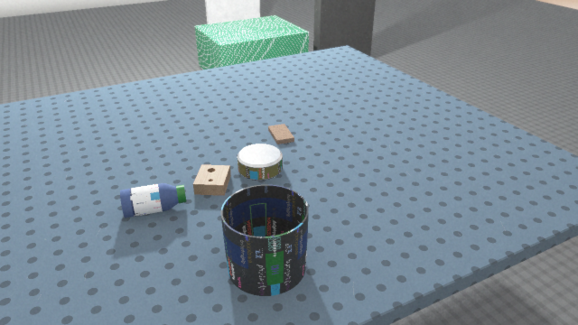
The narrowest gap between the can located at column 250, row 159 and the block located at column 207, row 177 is 0.6in.
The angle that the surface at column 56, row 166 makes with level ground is 0 deg.
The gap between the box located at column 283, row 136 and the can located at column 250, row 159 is 2.3in.
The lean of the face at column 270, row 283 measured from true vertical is 2 deg.
